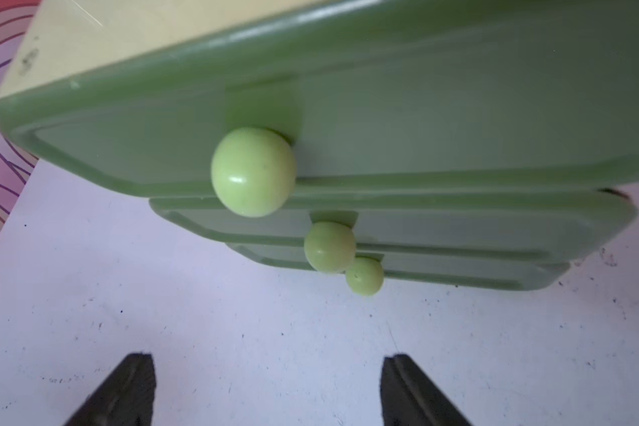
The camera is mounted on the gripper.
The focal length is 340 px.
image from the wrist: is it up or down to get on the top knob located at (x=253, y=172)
Up.

